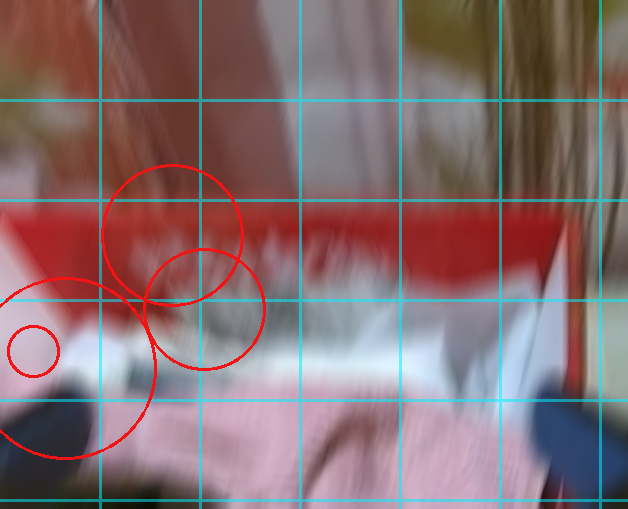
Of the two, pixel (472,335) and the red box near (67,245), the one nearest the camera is pixel (472,335).
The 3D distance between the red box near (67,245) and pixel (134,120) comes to 19.0cm.
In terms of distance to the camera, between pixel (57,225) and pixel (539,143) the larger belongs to pixel (539,143).
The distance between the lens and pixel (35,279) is 38.0cm.
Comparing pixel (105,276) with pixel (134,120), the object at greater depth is pixel (134,120).
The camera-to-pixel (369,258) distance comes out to 29.9cm.
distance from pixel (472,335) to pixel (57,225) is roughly 21.8cm
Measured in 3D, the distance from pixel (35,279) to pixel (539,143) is 32.2cm.
